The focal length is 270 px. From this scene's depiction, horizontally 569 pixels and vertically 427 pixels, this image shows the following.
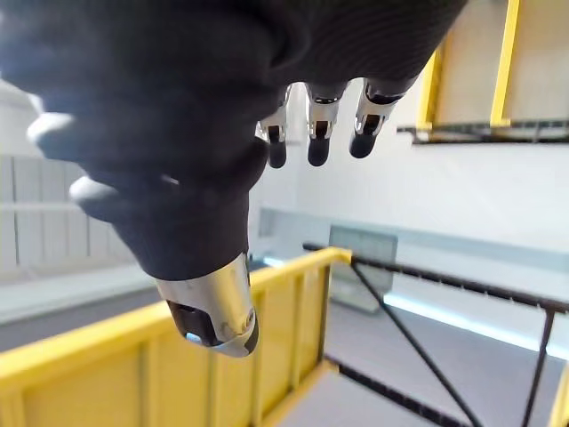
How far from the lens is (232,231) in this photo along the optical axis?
0.256 feet

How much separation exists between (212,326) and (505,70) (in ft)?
7.996

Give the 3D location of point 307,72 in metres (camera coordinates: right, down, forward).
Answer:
(0.008, -0.039, 0.070)

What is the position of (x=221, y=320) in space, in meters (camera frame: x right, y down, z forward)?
(-0.023, 0.040, 0.109)

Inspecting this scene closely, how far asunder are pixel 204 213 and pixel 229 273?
0.124ft

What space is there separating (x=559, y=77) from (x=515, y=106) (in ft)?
0.860

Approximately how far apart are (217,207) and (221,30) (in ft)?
0.120

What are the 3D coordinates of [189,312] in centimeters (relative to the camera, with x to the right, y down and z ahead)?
(-3.5, 3.6, 10.6)

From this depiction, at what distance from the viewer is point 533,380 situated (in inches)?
27.53

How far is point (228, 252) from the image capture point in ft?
0.274

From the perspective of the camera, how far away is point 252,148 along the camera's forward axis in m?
0.067

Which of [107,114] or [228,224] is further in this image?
[228,224]

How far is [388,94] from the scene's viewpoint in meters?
0.126

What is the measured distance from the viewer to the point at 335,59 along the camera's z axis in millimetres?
68

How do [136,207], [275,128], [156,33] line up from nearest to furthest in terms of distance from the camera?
[156,33] < [136,207] < [275,128]

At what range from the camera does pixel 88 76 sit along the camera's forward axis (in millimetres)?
46

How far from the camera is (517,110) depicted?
175.7 cm

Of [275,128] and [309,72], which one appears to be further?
[275,128]

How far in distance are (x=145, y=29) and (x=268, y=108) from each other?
2.8 centimetres

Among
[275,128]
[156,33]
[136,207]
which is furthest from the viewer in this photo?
[275,128]

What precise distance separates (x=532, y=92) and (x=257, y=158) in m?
2.456

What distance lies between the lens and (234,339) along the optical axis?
11.9 cm
